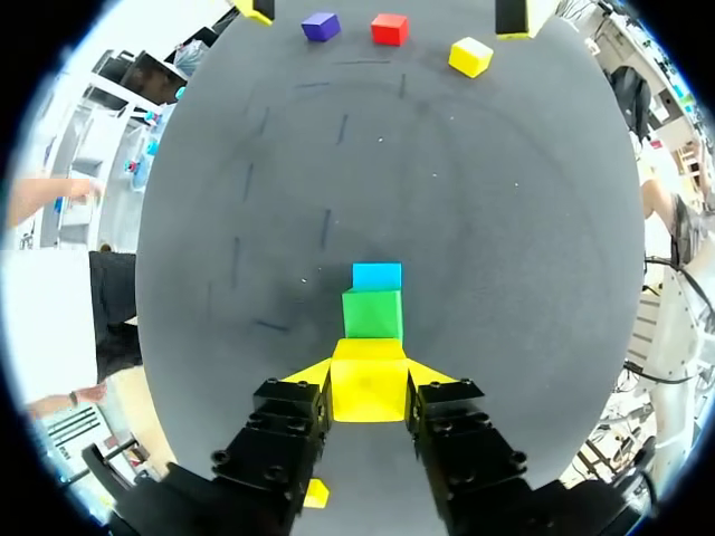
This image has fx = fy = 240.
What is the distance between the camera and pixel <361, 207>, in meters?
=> Approximately 0.175 m
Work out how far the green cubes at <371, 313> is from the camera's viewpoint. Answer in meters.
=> Approximately 0.119 m
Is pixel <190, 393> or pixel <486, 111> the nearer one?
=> Pixel <486, 111>
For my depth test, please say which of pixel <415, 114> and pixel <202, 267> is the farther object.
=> Pixel <202, 267>
